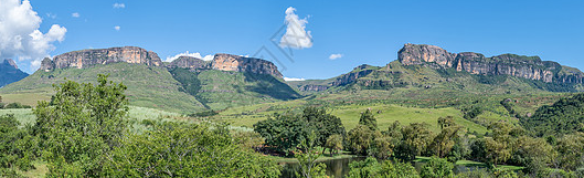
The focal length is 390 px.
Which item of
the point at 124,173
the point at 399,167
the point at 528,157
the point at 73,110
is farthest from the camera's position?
the point at 528,157

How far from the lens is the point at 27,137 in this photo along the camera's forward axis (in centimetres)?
4812

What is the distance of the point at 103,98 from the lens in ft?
81.1

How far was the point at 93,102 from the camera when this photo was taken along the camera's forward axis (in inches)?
979

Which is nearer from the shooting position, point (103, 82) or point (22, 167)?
point (103, 82)

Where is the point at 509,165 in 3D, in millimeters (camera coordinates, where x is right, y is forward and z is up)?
(42696, 83346, -15237)

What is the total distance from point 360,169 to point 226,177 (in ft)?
63.3

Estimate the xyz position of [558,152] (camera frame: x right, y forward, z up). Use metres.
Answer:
(45.48, 73.35, -10.92)

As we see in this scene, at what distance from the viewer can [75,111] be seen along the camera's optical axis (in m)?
23.7

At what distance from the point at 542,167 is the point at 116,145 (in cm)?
6107

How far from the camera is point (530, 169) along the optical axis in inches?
2698

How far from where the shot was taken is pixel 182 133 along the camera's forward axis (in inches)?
823

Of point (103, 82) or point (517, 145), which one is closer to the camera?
point (103, 82)

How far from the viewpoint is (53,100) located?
2681cm

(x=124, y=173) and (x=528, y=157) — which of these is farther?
(x=528, y=157)

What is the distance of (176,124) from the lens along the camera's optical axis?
74.2 feet

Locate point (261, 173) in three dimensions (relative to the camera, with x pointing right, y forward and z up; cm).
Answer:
(-274, 3163, -687)

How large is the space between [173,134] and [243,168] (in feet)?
20.3

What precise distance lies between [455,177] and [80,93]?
3392cm

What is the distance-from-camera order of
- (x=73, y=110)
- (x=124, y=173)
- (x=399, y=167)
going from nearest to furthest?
(x=124, y=173) < (x=73, y=110) < (x=399, y=167)

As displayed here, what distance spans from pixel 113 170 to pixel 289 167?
62.1 metres

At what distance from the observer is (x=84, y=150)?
74.4ft

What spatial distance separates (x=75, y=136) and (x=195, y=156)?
310 inches
